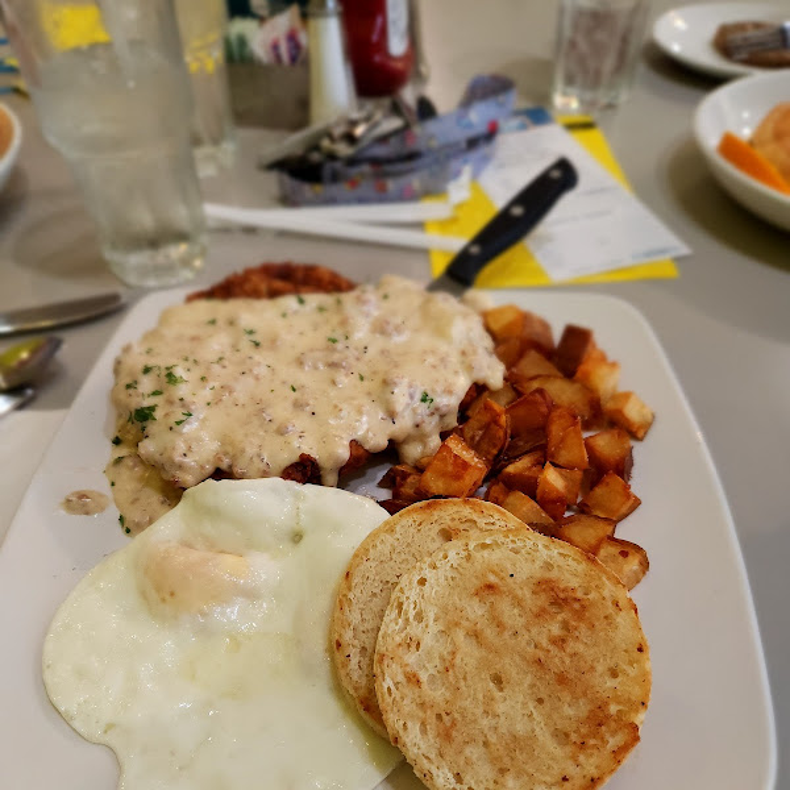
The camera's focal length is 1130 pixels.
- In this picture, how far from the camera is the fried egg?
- 41.2 cm
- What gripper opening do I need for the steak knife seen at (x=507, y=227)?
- 1.9 cm
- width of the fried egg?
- 13.0 cm
